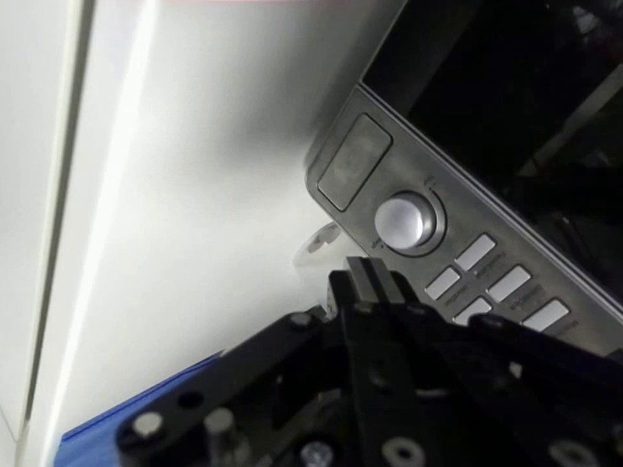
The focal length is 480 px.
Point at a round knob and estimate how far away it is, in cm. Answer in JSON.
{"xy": [405, 222], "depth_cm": 26.4}
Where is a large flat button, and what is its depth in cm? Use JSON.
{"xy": [355, 163], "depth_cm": 28.9}
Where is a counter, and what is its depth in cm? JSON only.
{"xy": [161, 259], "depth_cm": 32.1}
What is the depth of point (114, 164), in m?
0.23
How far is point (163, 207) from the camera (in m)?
0.28
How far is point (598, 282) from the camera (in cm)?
21.4
